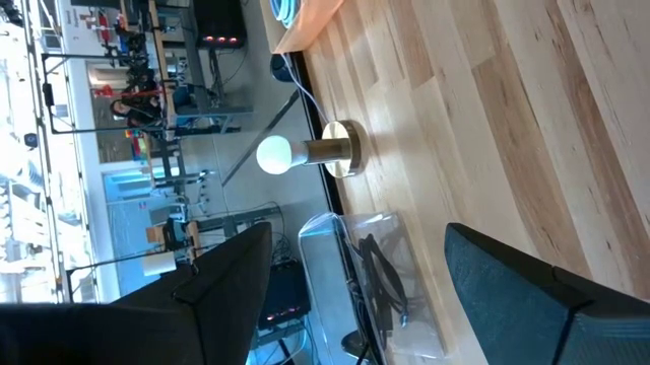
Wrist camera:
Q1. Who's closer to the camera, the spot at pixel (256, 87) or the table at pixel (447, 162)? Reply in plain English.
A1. Of the spot at pixel (256, 87) and the table at pixel (447, 162), nearest the camera position is the table at pixel (447, 162).

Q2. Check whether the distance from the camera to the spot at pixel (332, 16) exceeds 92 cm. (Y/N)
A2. N

